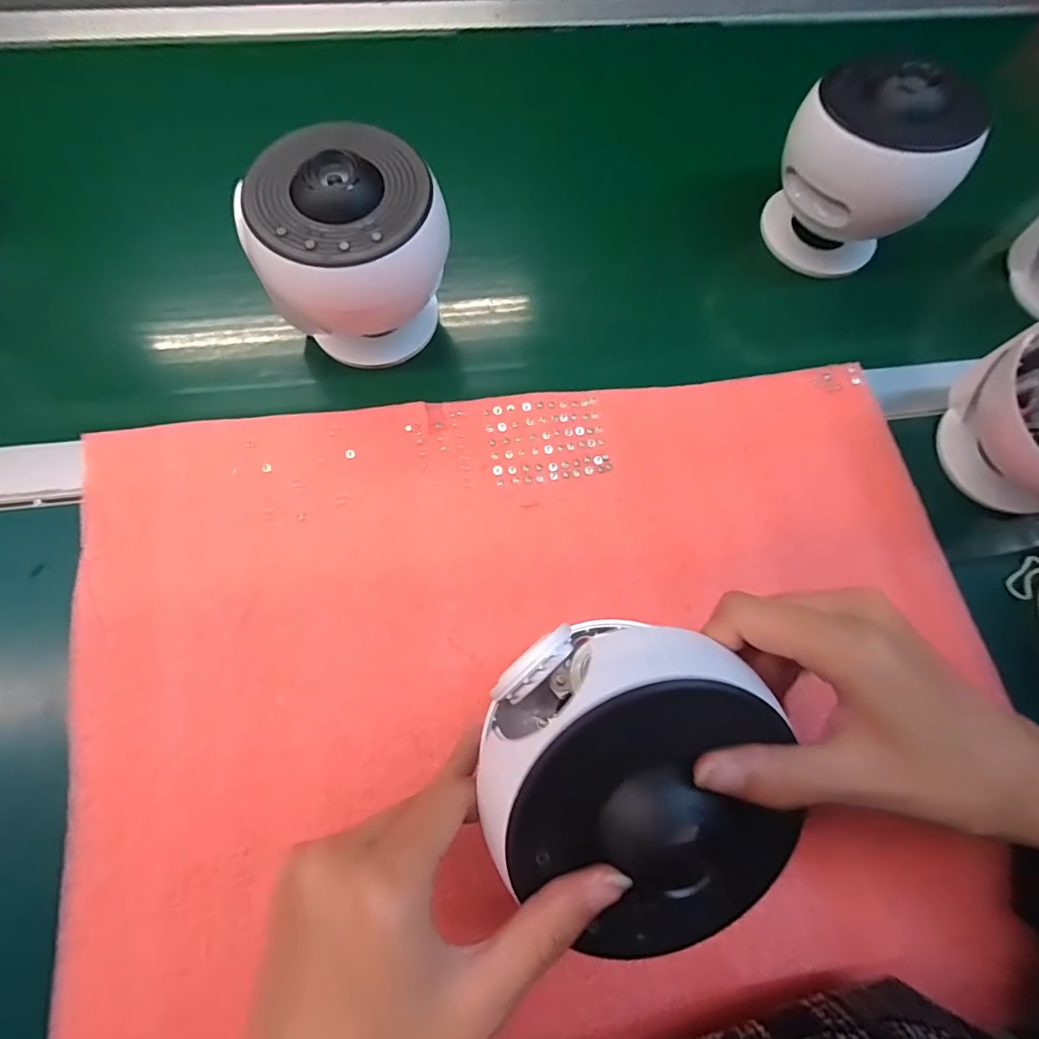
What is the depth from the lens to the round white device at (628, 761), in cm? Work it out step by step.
Edge pixels: (639, 622), (639, 960)
Actual size parallel to the image plane: about 13.3 cm
Size in pixels = 960 - 622 = 338 px
Focal length: about 520 px
Depth = focal length * actual size / size in pixels = 520 * 13.3 / 338 = 20.5 cm
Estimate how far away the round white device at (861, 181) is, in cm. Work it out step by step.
Edge pixels: (769, 252), (951, 70)
Actual size parallel to the image plane: about 18.7 cm
Size in pixels = sqrt((951 - 769)^2 + (252 - 70)^2) = 257 px
Depth = focal length * actual size / size in pixels = 520 * 18.7 / 257 = 37.8 cm
